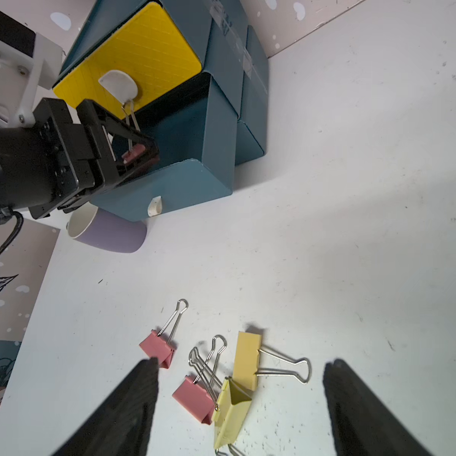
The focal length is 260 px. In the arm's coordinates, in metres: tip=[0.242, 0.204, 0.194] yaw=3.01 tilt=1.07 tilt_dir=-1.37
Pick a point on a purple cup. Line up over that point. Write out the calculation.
Purple cup: pixel (97, 228)
Spot straight below the gripper: (343, 379)
Error right in the picture ≈ -0.313 m
Error up in the picture ≈ 0.187 m
Picture right, in the arm's axes = (cos(yaw), sin(yaw)) = (cos(3.01), sin(3.01)) = (-0.991, 0.131)
Picture up, in the arm's axes = (-sin(yaw), cos(yaw)) = (-0.131, -0.991)
Move = error right × picture right + error up × picture up = -0.313 × (-0.991, 0.131) + 0.187 × (-0.131, -0.991) = (0.286, -0.226) m
New position = tip + move = (0.242, 0.204) + (0.286, -0.226) = (0.528, -0.022) m
Distance to move = √(0.286² + (-0.226)²) = 0.365 m
Lined up before the move (within 0.02 m)? 0.365 ≥ 0.02, so no
